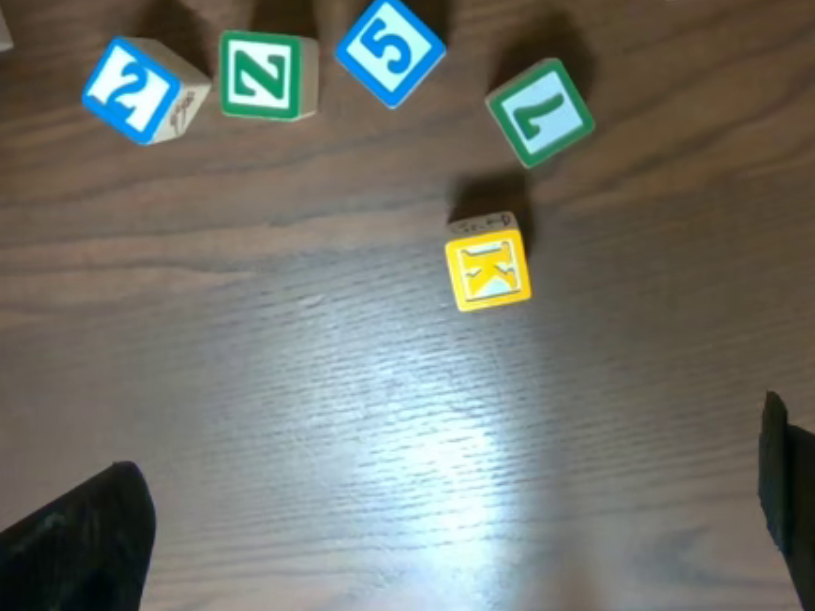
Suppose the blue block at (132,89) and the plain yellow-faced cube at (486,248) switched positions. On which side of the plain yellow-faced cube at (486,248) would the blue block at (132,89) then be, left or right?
right
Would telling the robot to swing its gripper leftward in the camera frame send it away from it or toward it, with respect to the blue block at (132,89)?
toward it
